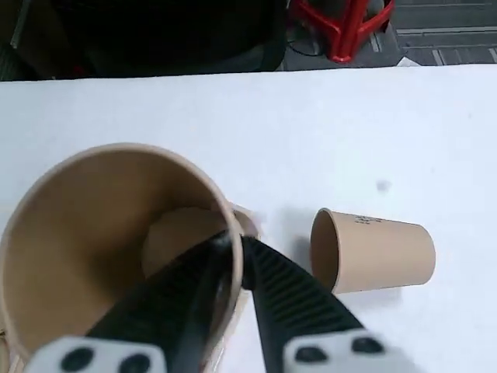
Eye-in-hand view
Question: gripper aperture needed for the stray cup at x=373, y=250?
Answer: 5.8 cm

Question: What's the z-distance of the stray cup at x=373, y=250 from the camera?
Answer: 26.5 cm

